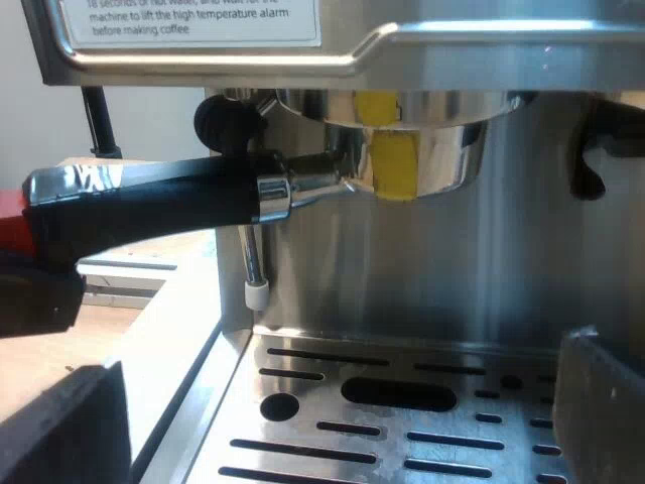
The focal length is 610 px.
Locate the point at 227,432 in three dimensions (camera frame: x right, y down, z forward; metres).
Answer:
(-0.048, 0.083, 0.286)

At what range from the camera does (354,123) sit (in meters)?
0.187

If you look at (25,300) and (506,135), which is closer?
(25,300)

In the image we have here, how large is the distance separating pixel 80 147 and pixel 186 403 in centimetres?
110.3

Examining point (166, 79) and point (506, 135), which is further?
point (506, 135)

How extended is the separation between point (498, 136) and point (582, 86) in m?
0.125

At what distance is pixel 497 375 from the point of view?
30.9 centimetres

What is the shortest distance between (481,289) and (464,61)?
0.177 meters

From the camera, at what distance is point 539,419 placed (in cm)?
28.3

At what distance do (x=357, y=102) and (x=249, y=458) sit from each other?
16.7 centimetres

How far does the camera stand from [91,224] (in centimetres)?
21.1

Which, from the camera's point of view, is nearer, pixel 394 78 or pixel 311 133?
pixel 394 78

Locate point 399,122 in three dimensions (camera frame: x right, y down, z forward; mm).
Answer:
(20, -39, 183)

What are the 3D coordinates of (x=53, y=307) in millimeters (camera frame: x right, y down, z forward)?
(-89, 17, 199)

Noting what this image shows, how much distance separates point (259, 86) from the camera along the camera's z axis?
0.167 metres

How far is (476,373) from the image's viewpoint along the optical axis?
0.313 meters

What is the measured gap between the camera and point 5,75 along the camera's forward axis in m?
1.228

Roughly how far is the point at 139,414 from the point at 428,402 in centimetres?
14.1

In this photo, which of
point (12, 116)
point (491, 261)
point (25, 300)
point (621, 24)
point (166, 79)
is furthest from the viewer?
point (12, 116)

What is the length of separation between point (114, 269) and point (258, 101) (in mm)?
242

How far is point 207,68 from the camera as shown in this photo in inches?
6.56

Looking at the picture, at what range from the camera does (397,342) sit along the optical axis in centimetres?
33.3

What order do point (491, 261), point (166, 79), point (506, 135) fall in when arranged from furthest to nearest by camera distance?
point (491, 261) > point (506, 135) > point (166, 79)
